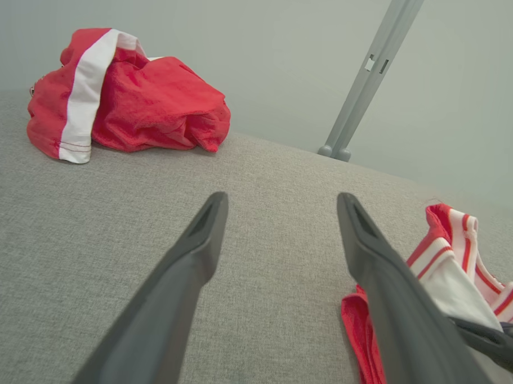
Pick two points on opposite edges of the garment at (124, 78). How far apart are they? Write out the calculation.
True size ~ 12.3 cm
Opposite edges: (120, 31), (131, 151)
Size in pixels = sqrt((131 - 120)**2 + (151 - 31)**2) = 121 px
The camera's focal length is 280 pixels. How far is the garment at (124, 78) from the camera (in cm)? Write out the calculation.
Distance from the camera = focal length * true size / size in pixels = 280 * 12.3 / 121 = 28.5 cm
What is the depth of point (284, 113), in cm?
74.0
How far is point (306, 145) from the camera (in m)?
0.818
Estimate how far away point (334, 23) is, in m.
0.607
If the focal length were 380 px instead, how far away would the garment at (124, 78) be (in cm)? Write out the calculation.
Distance from the camera = focal length * true size / size in pixels = 380 * 12.3 / 121 = 38.6 cm
